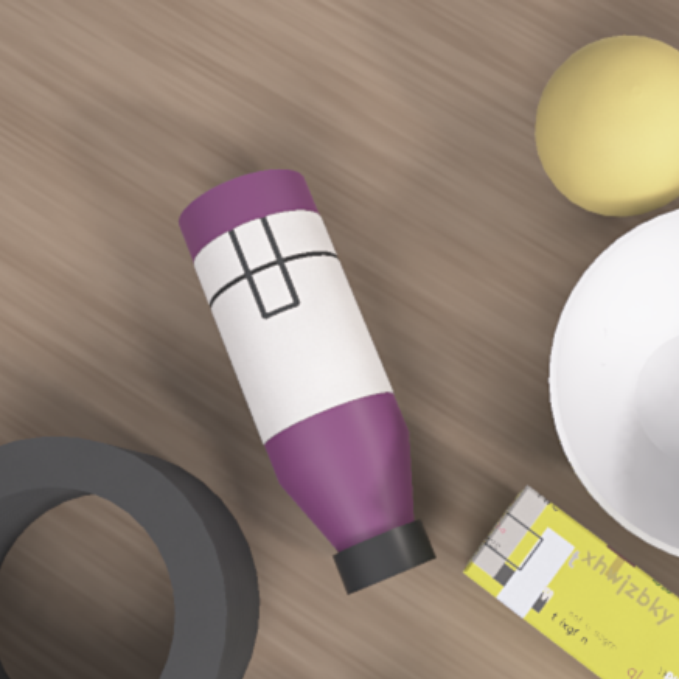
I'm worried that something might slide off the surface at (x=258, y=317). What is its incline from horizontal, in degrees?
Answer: 18
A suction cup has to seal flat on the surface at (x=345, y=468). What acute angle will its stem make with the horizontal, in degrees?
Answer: 71
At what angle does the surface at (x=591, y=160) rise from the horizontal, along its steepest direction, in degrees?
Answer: 50
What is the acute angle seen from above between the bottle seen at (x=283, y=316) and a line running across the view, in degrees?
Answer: 68
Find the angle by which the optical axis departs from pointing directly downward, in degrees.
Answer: 13
